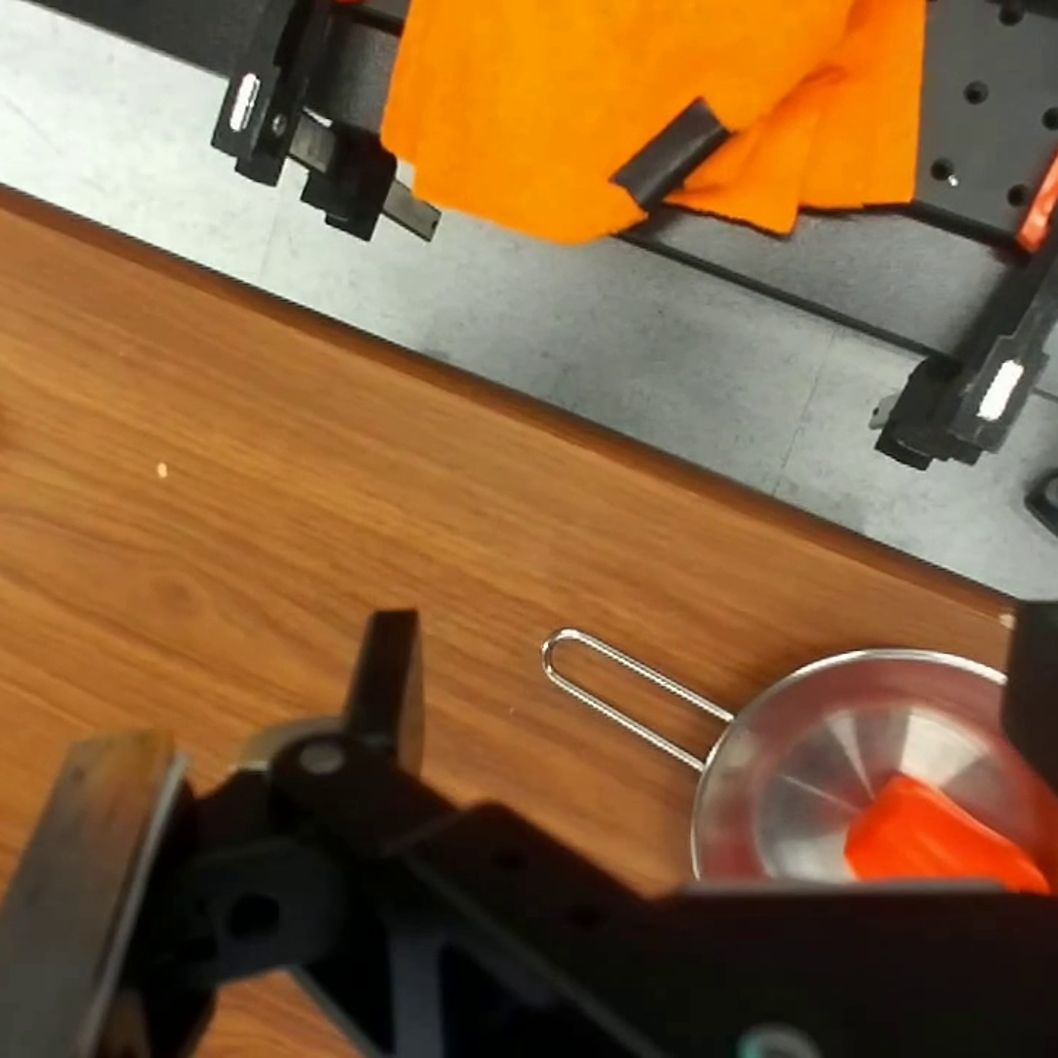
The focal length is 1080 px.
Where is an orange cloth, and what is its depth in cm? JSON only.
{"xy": [600, 116], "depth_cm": 35.4}
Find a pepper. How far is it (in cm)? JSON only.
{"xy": [930, 839], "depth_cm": 35.5}
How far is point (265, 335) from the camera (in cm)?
41.5
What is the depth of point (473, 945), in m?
0.086
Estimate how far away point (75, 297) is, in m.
0.431
